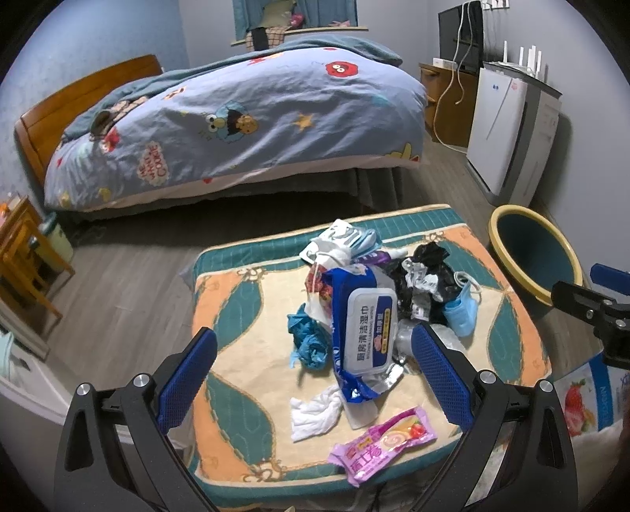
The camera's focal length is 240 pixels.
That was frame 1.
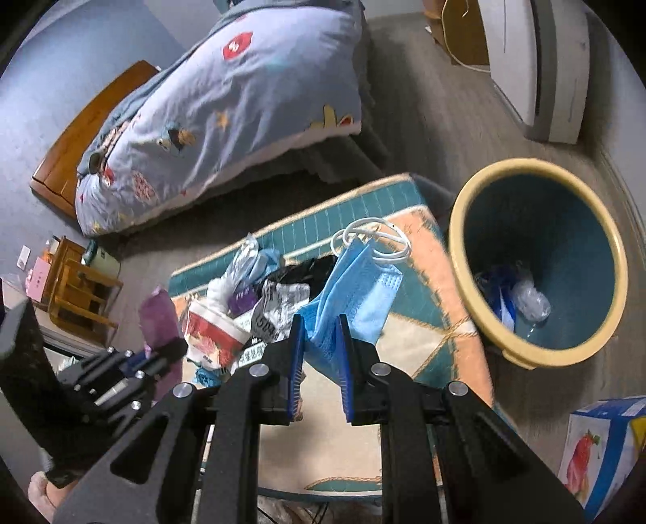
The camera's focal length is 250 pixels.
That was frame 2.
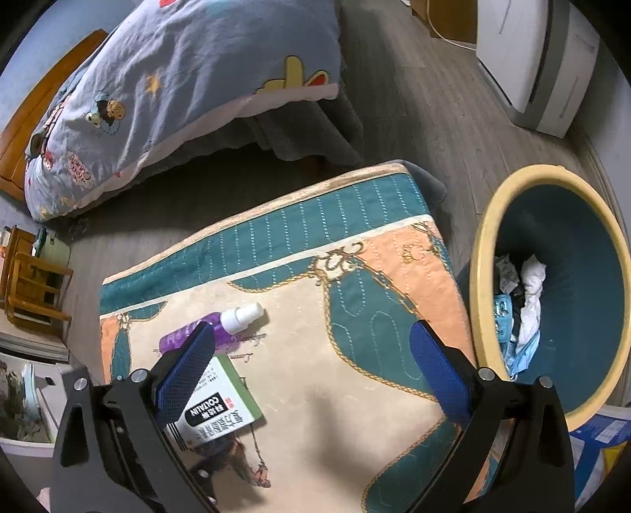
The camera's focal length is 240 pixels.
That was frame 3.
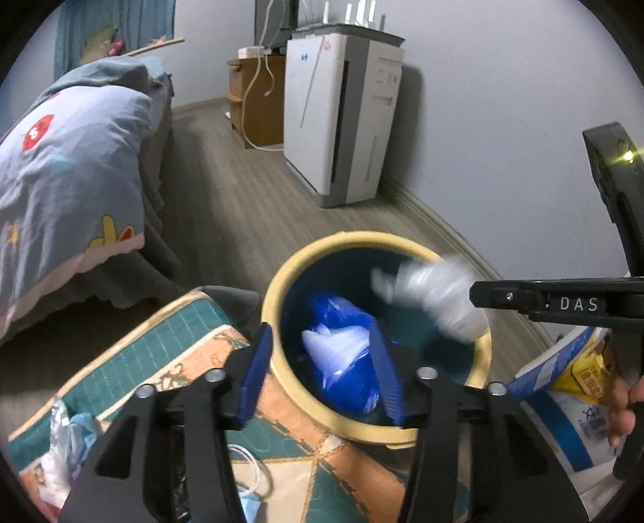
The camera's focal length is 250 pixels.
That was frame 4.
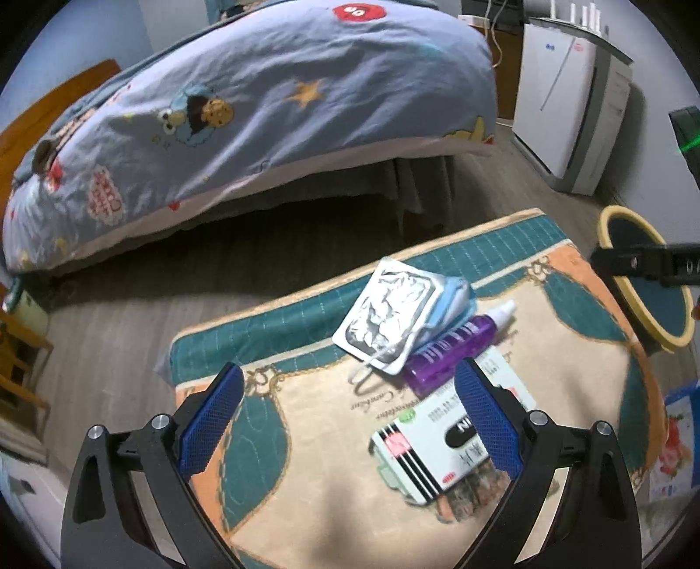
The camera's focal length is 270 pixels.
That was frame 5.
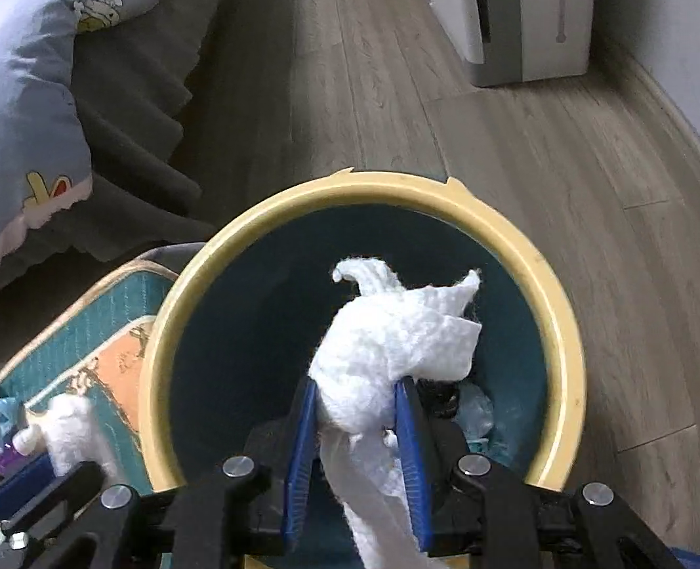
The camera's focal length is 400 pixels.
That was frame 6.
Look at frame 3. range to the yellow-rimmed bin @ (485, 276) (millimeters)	141
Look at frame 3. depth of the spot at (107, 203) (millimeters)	859
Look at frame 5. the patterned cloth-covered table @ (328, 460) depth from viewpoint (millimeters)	186
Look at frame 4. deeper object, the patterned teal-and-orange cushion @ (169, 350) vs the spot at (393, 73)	spot at (393, 73)
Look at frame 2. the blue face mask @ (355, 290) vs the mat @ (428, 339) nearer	blue face mask
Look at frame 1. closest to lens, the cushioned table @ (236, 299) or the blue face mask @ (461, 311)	blue face mask
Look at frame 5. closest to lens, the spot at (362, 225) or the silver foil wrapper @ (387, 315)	silver foil wrapper @ (387, 315)
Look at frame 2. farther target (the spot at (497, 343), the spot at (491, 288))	spot at (491, 288)
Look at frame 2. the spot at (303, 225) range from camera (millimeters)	372
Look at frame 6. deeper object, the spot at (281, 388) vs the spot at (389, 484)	spot at (281, 388)
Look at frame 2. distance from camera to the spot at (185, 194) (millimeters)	649
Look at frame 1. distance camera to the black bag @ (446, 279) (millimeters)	315
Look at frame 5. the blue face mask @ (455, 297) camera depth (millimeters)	211
